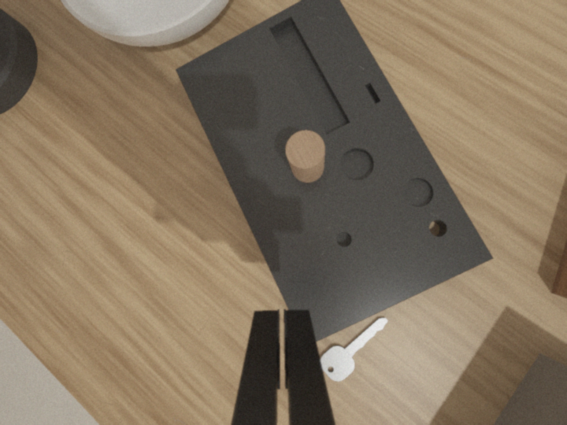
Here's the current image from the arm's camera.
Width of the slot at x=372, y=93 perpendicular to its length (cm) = 0.4
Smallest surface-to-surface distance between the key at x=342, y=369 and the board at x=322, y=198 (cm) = 0.6
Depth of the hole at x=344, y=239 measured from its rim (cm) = 0.8
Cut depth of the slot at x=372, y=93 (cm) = 0.8
